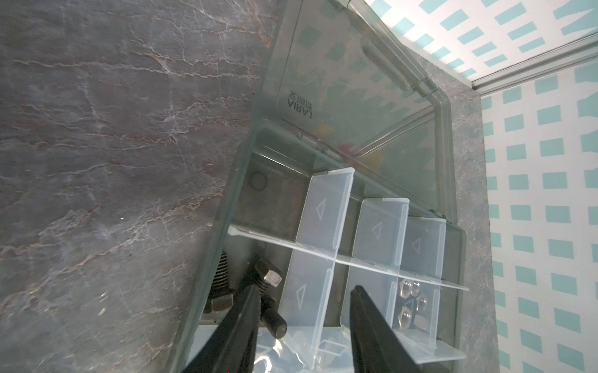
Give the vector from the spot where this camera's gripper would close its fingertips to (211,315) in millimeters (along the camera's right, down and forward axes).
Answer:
(-64, 38, 52)

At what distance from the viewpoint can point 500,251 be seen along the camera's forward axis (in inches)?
18.38

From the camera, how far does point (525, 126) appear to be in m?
0.439

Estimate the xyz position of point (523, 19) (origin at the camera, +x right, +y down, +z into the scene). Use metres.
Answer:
(0.345, -0.236, 0.325)

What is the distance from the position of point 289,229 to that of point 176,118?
118mm

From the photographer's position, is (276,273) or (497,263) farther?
(497,263)

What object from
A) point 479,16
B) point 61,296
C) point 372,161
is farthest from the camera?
point 479,16

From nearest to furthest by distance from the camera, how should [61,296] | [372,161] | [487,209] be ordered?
[61,296], [372,161], [487,209]

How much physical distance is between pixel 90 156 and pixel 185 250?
7.7 cm

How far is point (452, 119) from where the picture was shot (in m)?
0.382

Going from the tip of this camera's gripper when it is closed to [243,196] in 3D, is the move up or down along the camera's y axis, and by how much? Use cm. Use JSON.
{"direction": "up", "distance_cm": 3.9}

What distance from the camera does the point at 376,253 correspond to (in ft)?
0.646

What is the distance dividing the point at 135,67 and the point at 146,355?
0.173 m

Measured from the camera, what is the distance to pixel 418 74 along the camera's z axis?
312 millimetres

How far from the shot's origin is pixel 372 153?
0.253 m

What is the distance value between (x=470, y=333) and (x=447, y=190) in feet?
0.856

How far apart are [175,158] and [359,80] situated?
20.9cm

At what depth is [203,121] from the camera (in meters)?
0.157

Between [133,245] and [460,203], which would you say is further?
[460,203]

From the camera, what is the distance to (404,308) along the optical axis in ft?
0.808

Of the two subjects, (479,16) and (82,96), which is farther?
(479,16)

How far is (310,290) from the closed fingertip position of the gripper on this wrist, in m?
0.059

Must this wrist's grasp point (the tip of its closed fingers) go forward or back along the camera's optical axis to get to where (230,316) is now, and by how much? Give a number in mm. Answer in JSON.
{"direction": "back", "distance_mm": 18}

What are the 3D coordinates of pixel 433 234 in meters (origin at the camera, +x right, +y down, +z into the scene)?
(0.144, 0.056, 0.231)

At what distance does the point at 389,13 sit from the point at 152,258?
15.77 inches

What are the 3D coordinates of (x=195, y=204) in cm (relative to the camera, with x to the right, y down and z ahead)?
(-7.7, 1.7, 15.0)

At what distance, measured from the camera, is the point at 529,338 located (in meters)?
0.424
